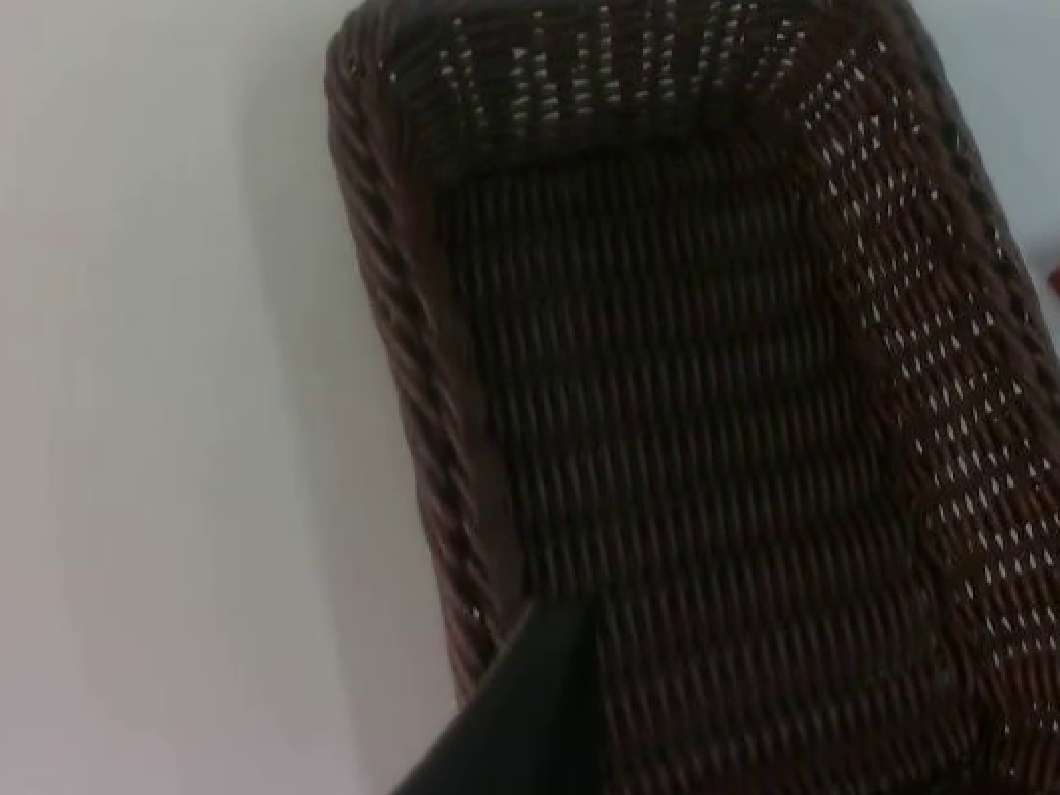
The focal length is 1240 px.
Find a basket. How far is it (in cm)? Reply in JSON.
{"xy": [735, 395], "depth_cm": 40.9}
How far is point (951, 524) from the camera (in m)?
0.394
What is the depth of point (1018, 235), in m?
0.475
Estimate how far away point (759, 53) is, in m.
0.433
